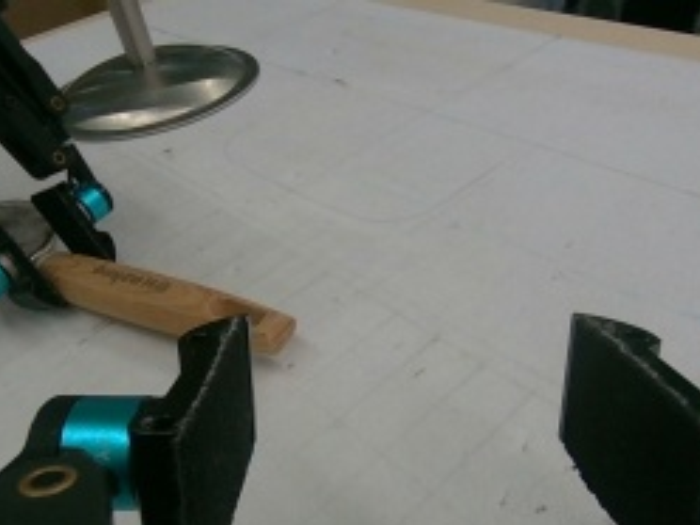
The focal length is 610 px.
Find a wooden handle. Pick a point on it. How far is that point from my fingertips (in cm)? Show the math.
Where the fingertips would meet: pixel (395, 385), depth ≈ 11.2 cm
Wooden handle: pixel (142, 297), depth ≈ 22.2 cm
Forward = object depth − fingertip depth = 22.2 − 11.2 = 11.0 cm
Right of the fingertips ≈ -8.3 cm
Down from the fingertips ≈ -2.3 cm
Distance = √(forward² + right² + down²) = √(11.0² + (-8.3)² + (-2.3)²) = 14.0 cm
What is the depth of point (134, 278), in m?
0.230
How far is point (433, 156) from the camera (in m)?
0.305
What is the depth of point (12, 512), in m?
0.060
